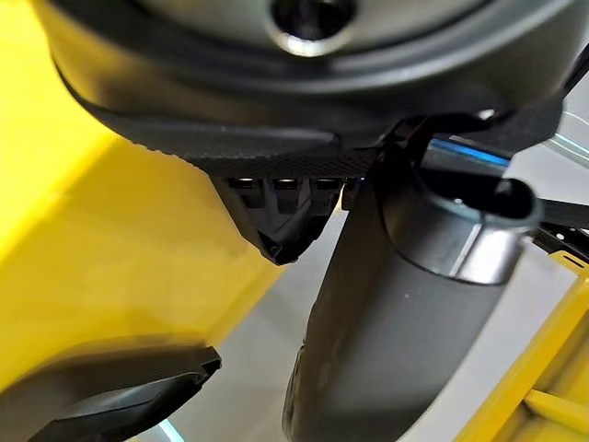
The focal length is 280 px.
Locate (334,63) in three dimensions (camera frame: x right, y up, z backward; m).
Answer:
(0.004, 0.027, -0.044)

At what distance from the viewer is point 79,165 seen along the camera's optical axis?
0.366 ft

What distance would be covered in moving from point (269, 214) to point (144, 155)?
6.1 centimetres

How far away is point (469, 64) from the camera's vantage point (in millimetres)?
42

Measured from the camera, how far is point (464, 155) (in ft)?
0.181

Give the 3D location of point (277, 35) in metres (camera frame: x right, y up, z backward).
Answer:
(-0.005, 0.030, -0.042)

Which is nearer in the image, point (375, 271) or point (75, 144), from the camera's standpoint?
point (375, 271)

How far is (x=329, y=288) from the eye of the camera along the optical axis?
0.076 meters

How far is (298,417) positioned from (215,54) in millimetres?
102

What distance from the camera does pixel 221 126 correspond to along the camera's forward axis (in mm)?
55

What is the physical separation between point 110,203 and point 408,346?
0.140 metres

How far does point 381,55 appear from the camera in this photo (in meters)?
0.044

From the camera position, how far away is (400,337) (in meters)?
0.064

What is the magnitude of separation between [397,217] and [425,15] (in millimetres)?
33

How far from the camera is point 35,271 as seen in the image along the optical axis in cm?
13.1

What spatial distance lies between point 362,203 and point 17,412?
245 mm

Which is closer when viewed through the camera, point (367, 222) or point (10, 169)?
point (367, 222)

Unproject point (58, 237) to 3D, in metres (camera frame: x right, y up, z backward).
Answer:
(-0.114, -0.003, -0.126)

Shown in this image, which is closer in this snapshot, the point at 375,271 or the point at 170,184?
the point at 375,271

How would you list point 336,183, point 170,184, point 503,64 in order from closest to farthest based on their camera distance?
1. point 503,64
2. point 336,183
3. point 170,184

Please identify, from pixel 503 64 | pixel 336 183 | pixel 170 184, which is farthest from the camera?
pixel 170 184

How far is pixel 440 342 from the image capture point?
0.209 ft
